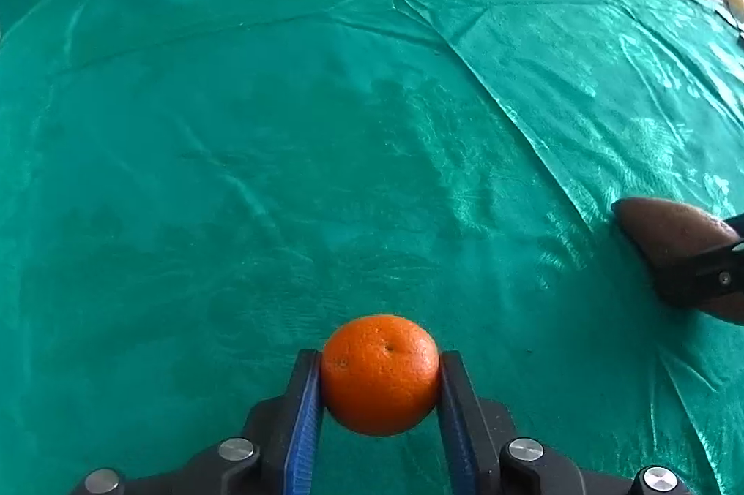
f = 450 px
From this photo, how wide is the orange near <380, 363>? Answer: Approx. 28 mm
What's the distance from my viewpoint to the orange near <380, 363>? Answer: Approx. 105 mm
